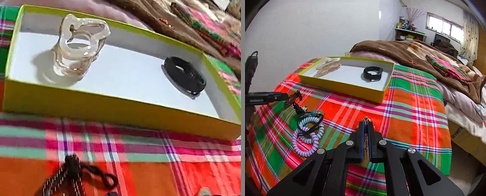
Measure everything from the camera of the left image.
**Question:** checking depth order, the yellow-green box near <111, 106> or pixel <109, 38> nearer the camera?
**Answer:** yellow-green box near <111, 106>

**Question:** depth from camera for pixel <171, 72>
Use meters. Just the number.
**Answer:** 0.307

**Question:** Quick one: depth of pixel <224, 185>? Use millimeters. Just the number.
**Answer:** 214

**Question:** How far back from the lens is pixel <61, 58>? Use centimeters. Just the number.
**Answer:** 20.6

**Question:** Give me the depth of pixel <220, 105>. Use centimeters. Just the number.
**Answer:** 31.0

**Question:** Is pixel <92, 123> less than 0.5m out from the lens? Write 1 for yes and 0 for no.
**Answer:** 1

